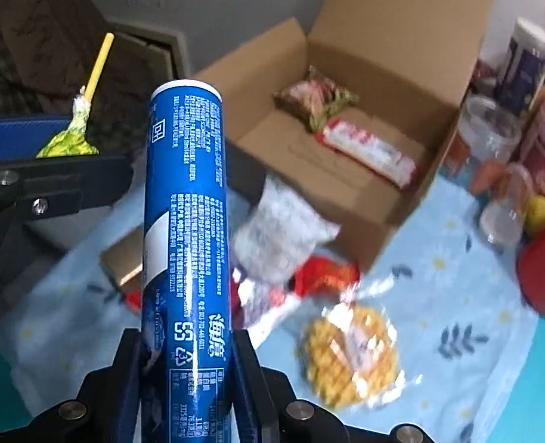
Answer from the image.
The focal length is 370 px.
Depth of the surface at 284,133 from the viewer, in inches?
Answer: 18.9 inches.
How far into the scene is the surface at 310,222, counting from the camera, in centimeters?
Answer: 32.5 centimeters.
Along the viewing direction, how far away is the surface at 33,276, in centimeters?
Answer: 110.4 centimeters.
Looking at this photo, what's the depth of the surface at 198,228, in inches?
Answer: 4.2 inches.
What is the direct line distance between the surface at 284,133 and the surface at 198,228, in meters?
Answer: 0.395 meters.
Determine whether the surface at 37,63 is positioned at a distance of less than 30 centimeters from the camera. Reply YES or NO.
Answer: NO.
